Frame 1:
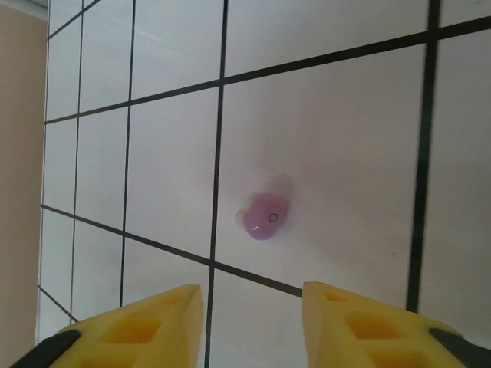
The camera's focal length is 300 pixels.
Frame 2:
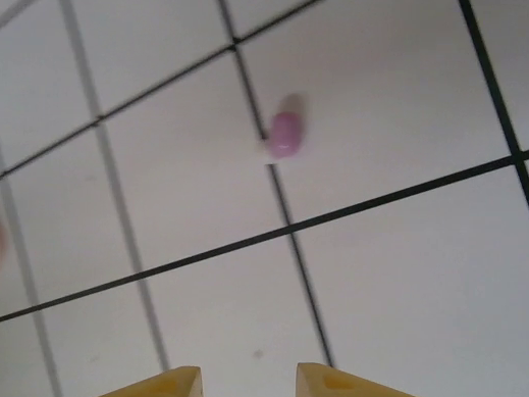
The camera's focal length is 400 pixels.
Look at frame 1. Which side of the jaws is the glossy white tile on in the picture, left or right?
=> left
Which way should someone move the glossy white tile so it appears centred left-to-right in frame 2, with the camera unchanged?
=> left
